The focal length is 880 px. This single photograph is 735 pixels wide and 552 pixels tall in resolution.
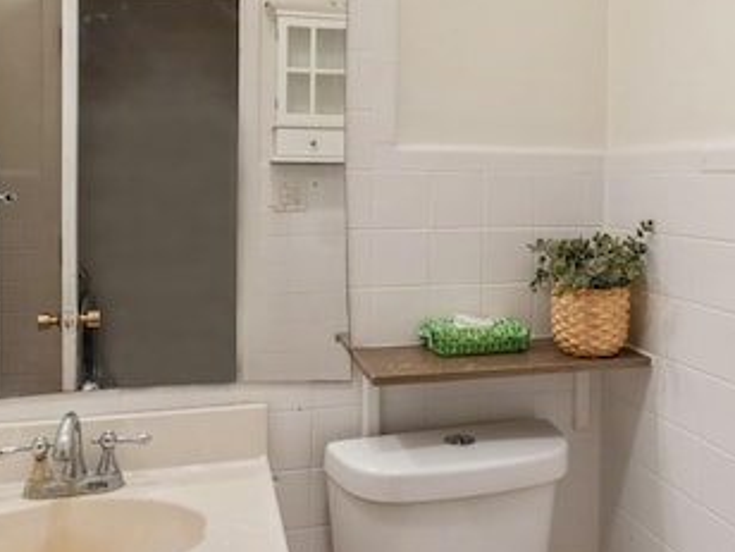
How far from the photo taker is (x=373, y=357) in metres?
1.58

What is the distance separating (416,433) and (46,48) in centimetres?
90

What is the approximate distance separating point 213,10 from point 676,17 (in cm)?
79

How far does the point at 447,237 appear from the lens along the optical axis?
5.52ft

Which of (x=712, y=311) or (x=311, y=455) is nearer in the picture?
(x=712, y=311)

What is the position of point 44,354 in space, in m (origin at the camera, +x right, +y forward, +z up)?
(-0.54, 1.51, -0.13)

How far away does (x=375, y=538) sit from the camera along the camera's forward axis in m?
1.46

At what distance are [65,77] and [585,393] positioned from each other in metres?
1.10

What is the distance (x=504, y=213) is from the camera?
67.2 inches

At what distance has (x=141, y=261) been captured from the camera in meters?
1.54

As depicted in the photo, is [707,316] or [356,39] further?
[356,39]

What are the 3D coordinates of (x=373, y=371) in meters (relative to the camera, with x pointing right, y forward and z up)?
(0.01, 1.45, -0.16)

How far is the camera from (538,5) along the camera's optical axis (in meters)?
1.72

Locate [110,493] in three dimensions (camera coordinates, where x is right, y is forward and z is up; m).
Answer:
(-0.41, 1.42, -0.35)

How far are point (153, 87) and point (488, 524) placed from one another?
3.04 feet

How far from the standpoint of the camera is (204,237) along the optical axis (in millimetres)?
1559

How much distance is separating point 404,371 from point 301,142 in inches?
18.1

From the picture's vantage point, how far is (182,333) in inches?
61.3

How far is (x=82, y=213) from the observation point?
1513 millimetres

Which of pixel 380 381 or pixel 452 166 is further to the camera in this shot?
pixel 452 166

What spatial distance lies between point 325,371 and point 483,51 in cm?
67
